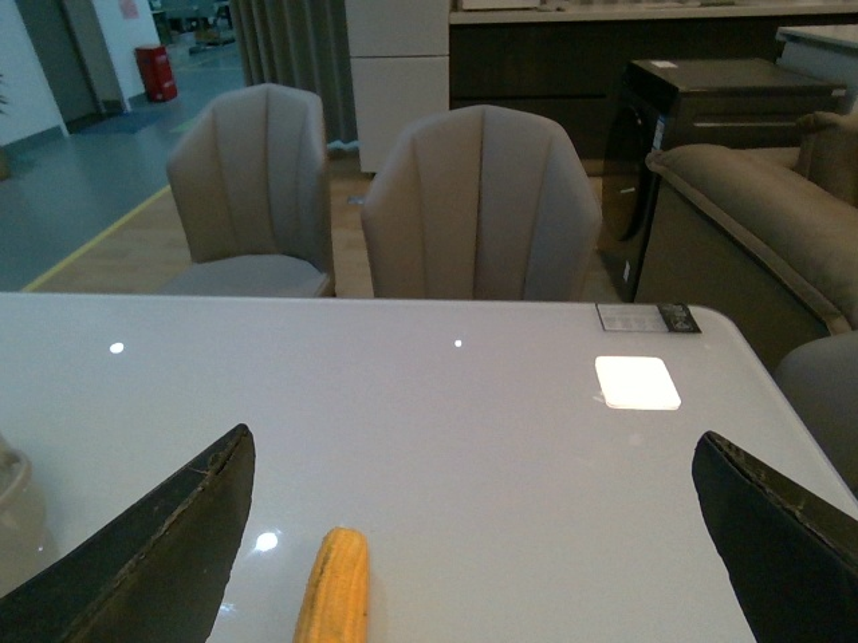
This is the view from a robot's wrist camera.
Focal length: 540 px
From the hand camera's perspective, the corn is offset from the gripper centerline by 10.5 inches down.
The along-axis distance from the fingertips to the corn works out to 5.4 inches.
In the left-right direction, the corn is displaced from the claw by 2.8 inches to the left.
